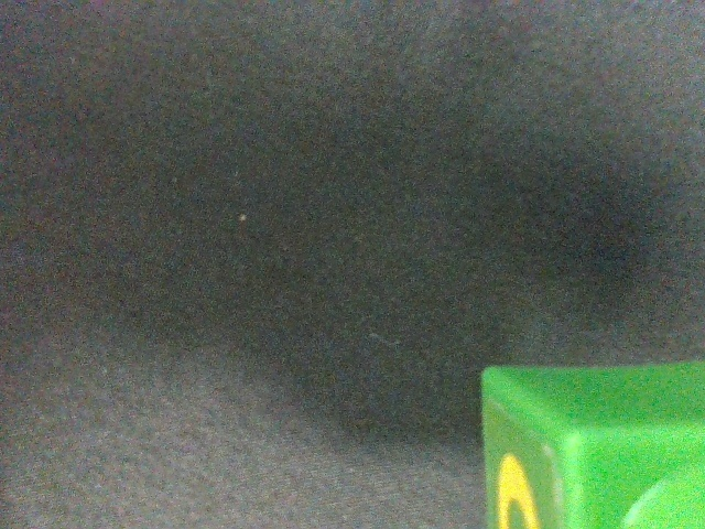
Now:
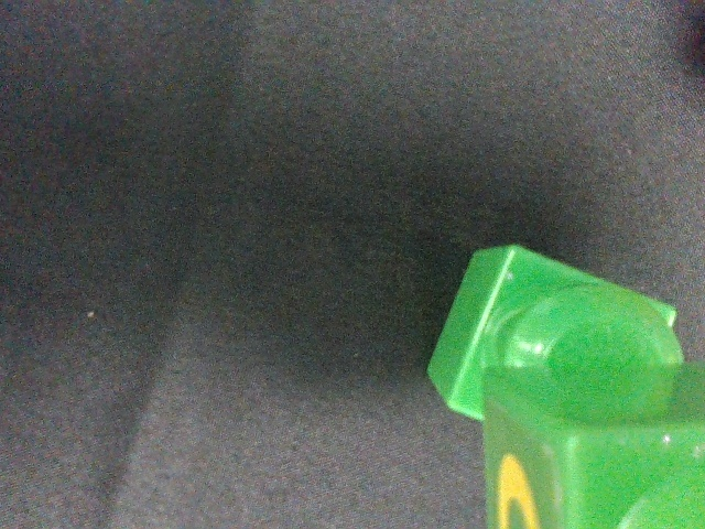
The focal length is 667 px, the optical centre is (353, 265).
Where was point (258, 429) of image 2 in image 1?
out of view
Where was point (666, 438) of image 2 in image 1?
moved
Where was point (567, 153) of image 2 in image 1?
out of view
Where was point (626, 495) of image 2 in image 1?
moved
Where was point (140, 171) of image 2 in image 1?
out of view
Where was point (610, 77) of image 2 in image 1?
out of view
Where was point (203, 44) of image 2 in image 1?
out of view
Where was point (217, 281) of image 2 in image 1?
out of view
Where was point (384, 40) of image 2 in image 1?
out of view
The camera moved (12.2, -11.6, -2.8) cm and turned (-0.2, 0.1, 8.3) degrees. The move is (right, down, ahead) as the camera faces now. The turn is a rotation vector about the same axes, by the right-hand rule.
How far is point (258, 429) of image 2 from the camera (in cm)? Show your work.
Same point in image 1: out of view, so can't triangulate
Depth by eye ≈ 15.6 cm
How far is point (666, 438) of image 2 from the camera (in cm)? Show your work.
Same point in image 1: it moved, so can't triangulate
Depth by eye ≈ 7.1 cm
